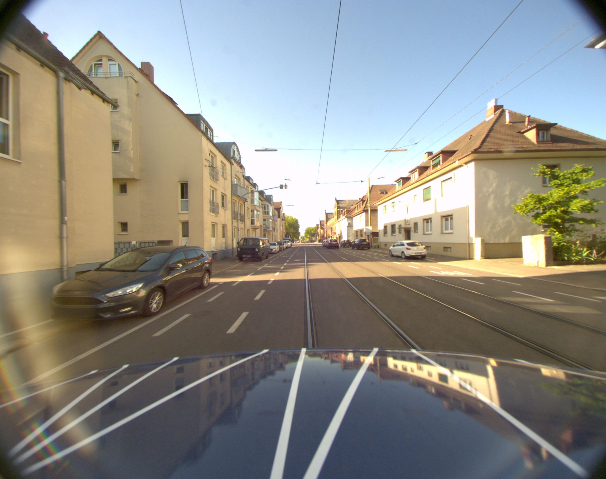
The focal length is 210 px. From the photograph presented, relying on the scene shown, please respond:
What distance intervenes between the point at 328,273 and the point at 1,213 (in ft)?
34.2

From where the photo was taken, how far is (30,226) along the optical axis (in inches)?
214

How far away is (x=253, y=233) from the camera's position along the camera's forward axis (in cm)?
2915

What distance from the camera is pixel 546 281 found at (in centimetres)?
836

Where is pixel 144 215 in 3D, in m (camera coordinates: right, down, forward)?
(-11.01, -1.82, 14.66)

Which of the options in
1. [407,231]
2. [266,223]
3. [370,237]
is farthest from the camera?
[266,223]

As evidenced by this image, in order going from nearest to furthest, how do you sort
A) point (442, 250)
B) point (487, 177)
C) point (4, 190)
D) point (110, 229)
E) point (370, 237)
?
point (4, 190)
point (110, 229)
point (487, 177)
point (442, 250)
point (370, 237)

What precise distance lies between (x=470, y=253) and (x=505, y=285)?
7.65 m

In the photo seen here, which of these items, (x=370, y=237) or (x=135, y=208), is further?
(x=370, y=237)

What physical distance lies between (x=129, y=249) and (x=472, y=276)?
51.2ft

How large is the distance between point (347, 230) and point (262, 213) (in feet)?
93.0

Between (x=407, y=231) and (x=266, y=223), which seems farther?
(x=266, y=223)

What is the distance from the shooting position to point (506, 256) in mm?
14125

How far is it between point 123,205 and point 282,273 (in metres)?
12.6

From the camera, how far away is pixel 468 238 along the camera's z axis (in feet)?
47.9

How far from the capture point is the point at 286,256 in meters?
21.7

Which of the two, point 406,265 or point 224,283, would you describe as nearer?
point 224,283

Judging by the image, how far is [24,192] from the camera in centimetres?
531

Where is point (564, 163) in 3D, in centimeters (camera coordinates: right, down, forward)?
(1717, -517, 1402)

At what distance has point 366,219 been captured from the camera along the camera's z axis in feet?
131

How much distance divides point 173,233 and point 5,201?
9.91 metres

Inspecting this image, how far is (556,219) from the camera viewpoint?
31.6 ft

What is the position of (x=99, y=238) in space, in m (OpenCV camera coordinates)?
(-7.57, -0.14, 7.87)
